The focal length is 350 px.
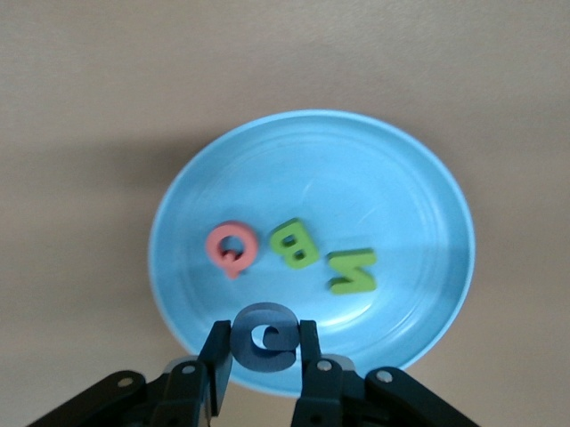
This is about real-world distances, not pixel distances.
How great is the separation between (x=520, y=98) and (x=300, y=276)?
0.564 ft

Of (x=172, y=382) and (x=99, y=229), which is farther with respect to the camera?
(x=99, y=229)

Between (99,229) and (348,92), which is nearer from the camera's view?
(348,92)

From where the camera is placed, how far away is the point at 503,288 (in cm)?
24.2

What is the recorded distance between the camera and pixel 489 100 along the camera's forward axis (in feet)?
0.654

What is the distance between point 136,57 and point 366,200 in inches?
6.22

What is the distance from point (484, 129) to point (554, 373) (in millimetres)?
208

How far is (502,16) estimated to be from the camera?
0.184m

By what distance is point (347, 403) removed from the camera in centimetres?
10.5

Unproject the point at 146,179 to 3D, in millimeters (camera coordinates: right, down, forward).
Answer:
(-88, -22, 215)

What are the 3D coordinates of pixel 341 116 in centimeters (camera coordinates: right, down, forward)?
(2.8, -5.1, 17.9)

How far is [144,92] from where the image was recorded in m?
0.198

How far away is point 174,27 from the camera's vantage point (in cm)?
18.6

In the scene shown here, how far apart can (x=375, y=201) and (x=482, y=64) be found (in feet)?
0.319

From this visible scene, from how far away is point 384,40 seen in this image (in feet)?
0.620

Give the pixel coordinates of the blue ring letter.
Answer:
(264, 336)

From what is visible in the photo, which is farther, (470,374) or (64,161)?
(470,374)

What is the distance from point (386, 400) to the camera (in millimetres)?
99
